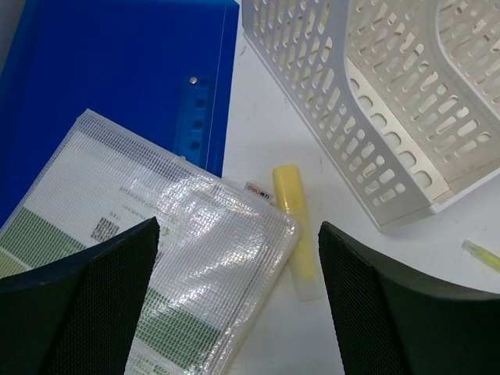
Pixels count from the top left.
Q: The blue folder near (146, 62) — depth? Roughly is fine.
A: It's about 0.32 meters away.
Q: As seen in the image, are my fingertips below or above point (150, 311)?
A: In the image, the fingertips are above point (150, 311).
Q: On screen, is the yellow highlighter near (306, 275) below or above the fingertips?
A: In the image, the yellow highlighter near (306, 275) is below the fingertips.
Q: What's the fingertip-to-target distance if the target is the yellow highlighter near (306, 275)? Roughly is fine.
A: Distance is 0.13 meters.
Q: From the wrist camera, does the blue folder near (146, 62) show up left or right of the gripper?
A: Left, I think.
